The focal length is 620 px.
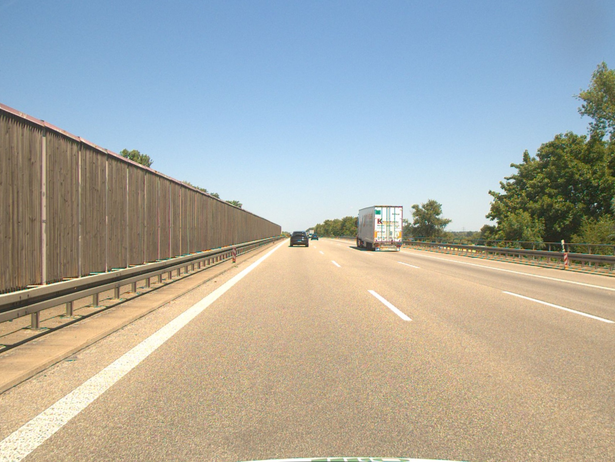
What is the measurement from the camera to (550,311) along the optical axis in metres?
12.5

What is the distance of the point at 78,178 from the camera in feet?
45.6

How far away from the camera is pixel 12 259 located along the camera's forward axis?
1073 centimetres

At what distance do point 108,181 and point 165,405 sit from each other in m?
11.6

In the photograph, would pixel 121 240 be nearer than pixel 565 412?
No

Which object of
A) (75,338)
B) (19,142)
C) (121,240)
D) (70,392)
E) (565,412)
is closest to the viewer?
(565,412)

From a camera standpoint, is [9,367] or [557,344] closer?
[9,367]

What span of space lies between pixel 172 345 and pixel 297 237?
5631 centimetres

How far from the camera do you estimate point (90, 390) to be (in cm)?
607

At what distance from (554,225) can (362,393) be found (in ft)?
139

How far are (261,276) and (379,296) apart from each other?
7359mm

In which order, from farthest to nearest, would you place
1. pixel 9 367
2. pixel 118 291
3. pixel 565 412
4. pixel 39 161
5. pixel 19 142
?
pixel 118 291 > pixel 39 161 > pixel 19 142 > pixel 9 367 > pixel 565 412

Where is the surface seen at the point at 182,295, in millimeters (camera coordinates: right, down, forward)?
(-2955, 1452, 14806)

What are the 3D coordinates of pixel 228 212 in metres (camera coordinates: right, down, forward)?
(-5.54, -1.24, 43.99)

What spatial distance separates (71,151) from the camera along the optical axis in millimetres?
13510

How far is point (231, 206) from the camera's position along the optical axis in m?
45.6

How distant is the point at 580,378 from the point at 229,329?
5.39 meters

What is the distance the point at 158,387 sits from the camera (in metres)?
6.12

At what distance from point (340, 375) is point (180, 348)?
2.50 meters

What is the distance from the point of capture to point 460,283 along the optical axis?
773 inches

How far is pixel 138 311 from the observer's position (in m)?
11.4

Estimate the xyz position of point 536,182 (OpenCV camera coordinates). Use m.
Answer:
(17.87, -3.62, 47.98)

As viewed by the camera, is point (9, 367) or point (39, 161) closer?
point (9, 367)
